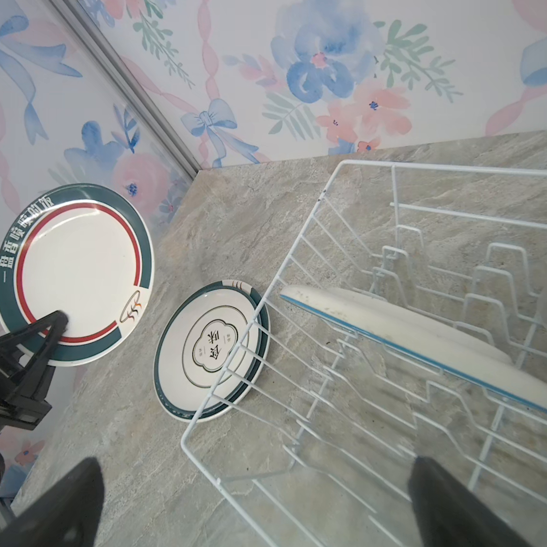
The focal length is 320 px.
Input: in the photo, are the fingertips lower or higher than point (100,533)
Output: In the photo, the fingertips appear higher than point (100,533).
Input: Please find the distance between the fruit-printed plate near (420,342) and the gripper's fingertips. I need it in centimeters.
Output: About 11.1 centimeters straight-line.
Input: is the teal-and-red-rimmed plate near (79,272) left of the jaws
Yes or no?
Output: yes
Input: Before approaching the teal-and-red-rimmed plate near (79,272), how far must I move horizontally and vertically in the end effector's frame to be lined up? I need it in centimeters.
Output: Go 19.7 centimeters left and 6.1 centimeters down.
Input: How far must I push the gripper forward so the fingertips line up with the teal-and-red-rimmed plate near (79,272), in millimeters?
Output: 281 millimeters forward.
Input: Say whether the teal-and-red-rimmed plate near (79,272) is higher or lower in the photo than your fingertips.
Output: The teal-and-red-rimmed plate near (79,272) is higher in the photo.
